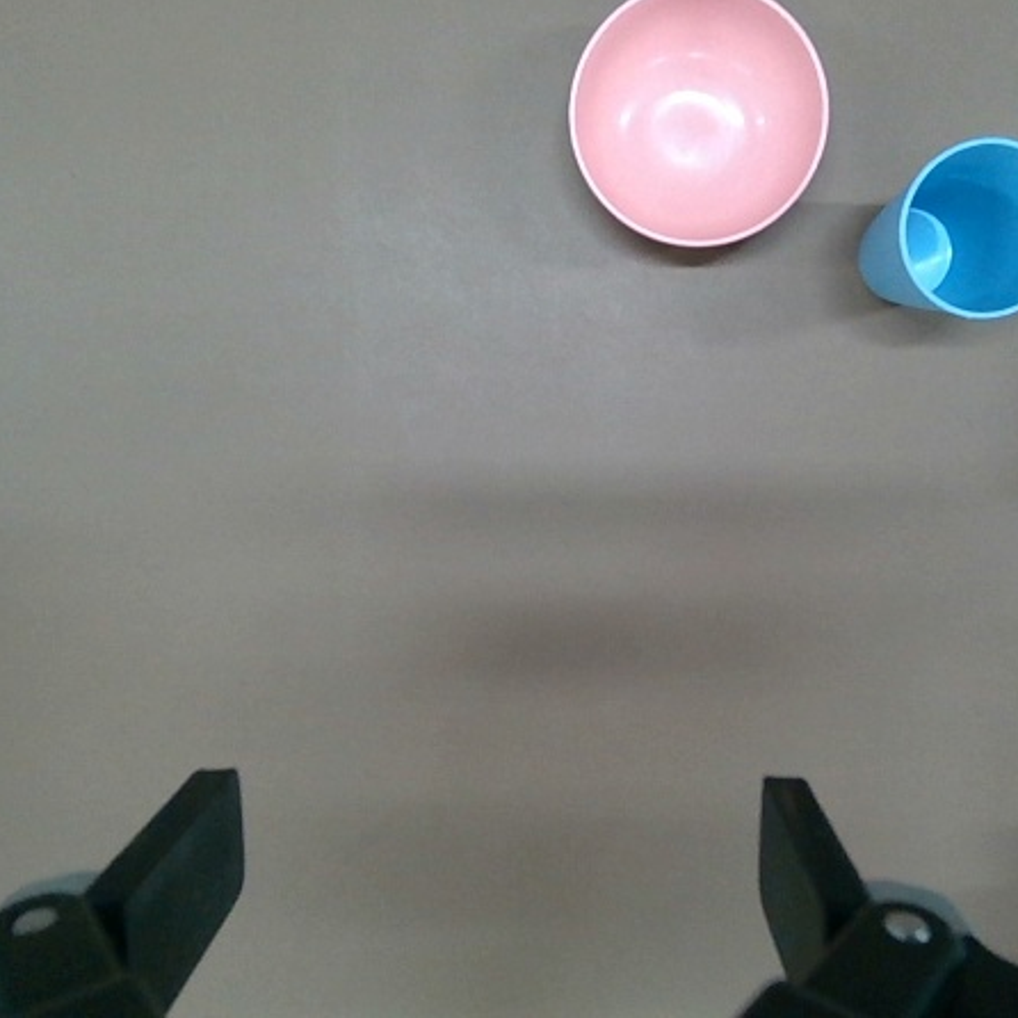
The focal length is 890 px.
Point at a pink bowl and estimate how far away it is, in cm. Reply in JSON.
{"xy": [701, 103], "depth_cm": 49.7}
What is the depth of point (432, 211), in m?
0.52
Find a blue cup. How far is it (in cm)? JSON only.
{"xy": [975, 243], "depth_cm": 49.3}
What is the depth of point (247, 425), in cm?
53.7
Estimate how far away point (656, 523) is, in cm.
54.3
